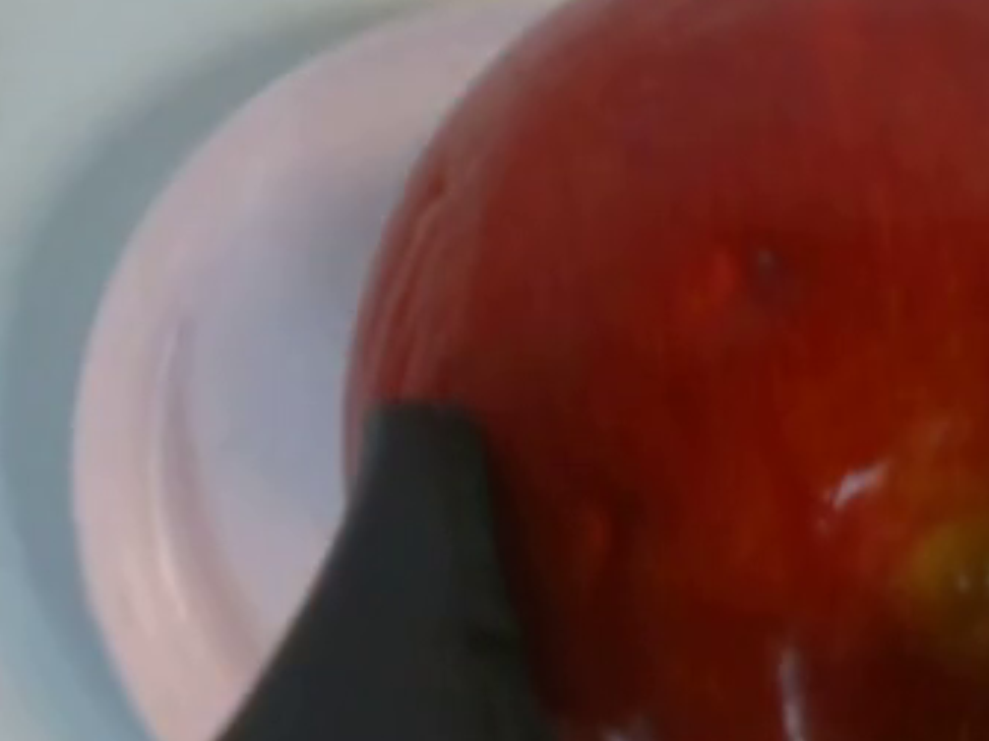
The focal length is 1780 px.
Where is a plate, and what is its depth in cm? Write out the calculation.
Position in the image: (208, 482)
Edges: (118, 669), (369, 32)
Size in pixels = sqrt((369 - 118)**2 + (669 - 32)**2) = 685 px
True size ~ 13.2 cm
Distance from the camera = focal length * true size / size in pixels = 1780 * 13.2 / 685 = 34.3 cm
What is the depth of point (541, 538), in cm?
9.3
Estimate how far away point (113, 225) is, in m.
0.364
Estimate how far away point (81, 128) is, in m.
0.365
